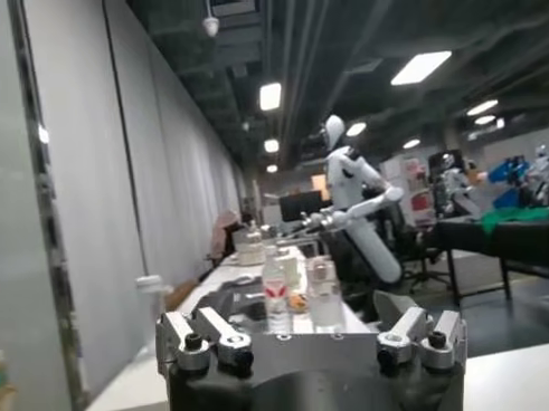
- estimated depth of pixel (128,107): 335 centimeters
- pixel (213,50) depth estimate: 510 centimeters
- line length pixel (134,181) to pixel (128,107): 70 centimeters
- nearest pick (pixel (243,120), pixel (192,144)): pixel (192,144)
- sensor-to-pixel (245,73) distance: 587 centimeters
